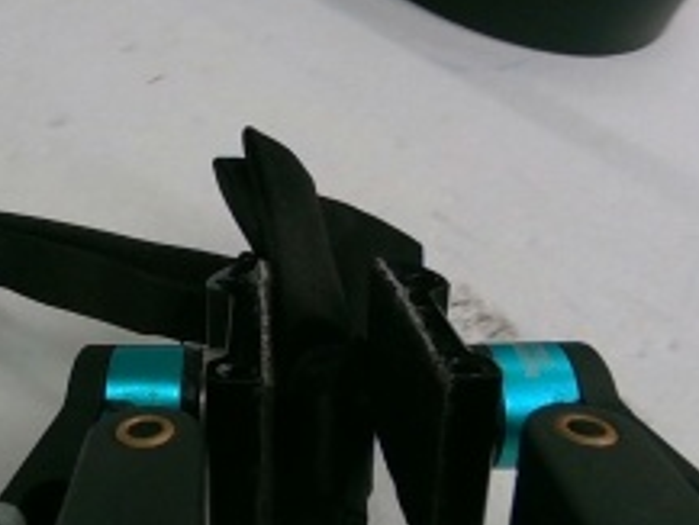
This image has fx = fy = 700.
What's the z-distance of the spot at (665, 278) from the camera?
7.8in.

The spot at (233, 178) — depth?
5.4in.

in the picture how much farther away the spot at (603, 114) is than the black strap at (285, 220)
5.0in.

Quick sanity check: the spot at (636, 465) more than 2in out from the camera?
Yes.

Please give distance of the black strap at (285, 220) from the spot at (355, 140).
3.4in.

Which is nearer in depth, the spot at (355, 140) or the spot at (642, 114)?
The spot at (355, 140).

